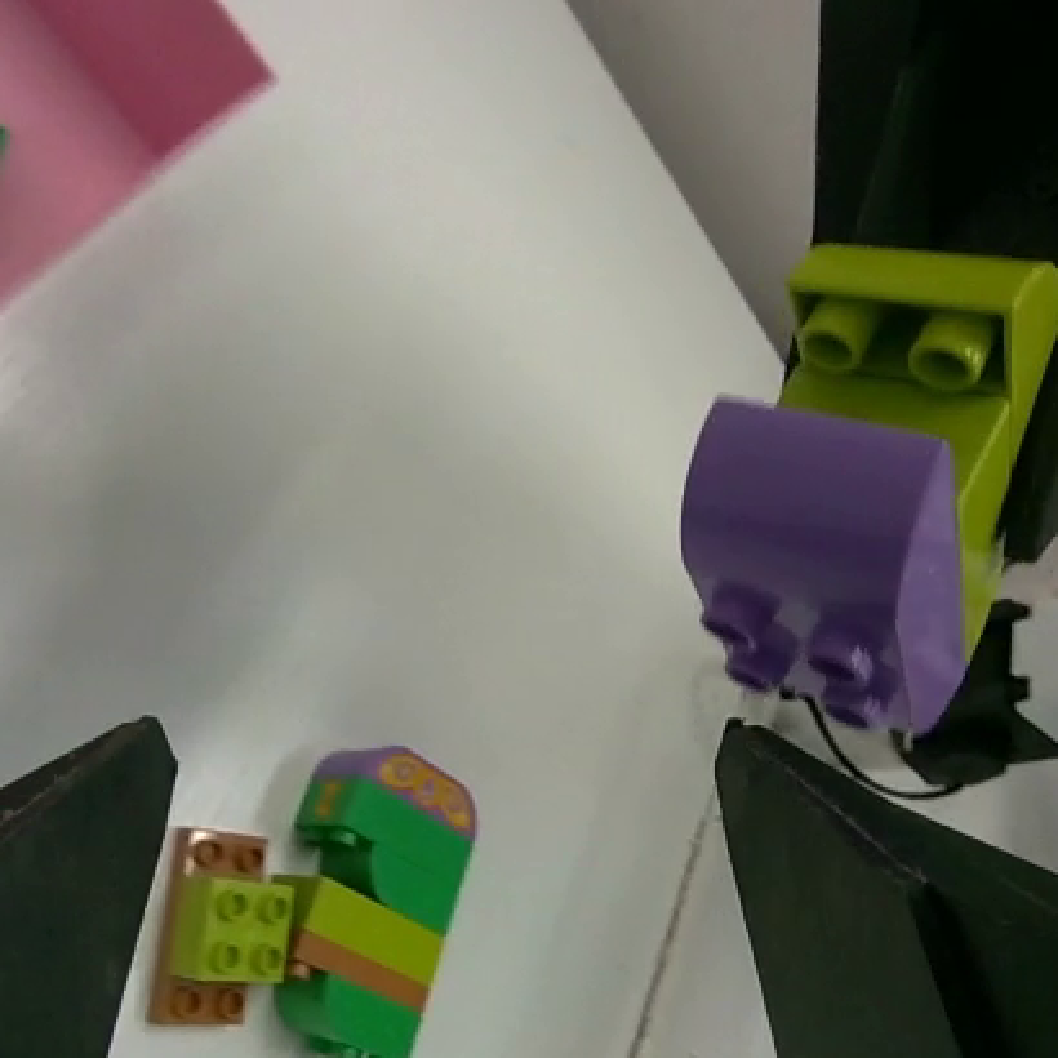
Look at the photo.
(1) If the purple brick at pixel (821, 553) were pushed straight away from the lime-green lego at pixel (230, 935), which way would it move from the camera's view, left or right?
Solution: right
(2) If the camera were pointing due north, would the lime-green lego at pixel (230, 935) be west or east of the purple brick at pixel (821, 553)?
Solution: west
